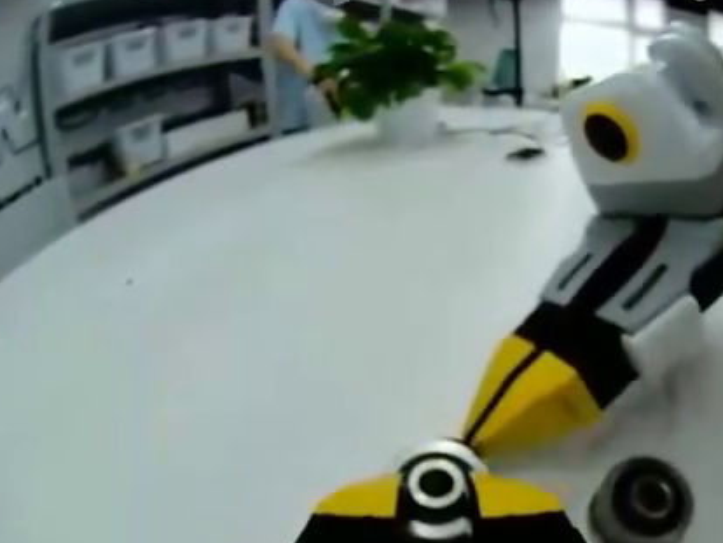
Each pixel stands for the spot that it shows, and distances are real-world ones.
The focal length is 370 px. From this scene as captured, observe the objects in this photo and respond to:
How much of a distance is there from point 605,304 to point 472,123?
1.090m

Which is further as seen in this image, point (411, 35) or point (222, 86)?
point (222, 86)

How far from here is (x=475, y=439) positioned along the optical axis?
127 millimetres

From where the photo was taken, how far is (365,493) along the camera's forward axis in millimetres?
92

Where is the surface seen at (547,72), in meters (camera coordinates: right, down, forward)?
(2.293, -2.722, 3.971)

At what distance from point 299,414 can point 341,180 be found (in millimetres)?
443

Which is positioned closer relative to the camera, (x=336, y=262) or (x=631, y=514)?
(x=631, y=514)

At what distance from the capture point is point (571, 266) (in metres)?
0.143

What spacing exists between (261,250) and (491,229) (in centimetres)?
22.6

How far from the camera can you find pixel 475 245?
30.9 cm

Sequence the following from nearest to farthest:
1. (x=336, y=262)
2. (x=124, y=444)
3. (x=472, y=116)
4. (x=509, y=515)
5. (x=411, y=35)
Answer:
(x=509, y=515)
(x=124, y=444)
(x=336, y=262)
(x=411, y=35)
(x=472, y=116)

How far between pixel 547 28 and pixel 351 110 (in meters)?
4.772

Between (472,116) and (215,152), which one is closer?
(472,116)

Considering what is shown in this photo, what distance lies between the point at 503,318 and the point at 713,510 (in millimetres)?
166

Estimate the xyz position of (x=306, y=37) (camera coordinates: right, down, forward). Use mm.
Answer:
(-307, -1104, 1505)

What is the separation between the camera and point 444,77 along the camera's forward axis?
2.297ft

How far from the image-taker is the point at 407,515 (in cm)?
10.1

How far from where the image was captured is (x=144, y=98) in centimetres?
204.9

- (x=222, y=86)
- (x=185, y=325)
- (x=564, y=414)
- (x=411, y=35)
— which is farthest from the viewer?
(x=222, y=86)

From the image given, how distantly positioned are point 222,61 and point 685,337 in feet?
8.079

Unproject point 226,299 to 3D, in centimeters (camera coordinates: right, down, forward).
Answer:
(-11.0, 2.0, 28.8)

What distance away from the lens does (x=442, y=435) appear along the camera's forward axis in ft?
0.496

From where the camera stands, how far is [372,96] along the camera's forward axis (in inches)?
28.29
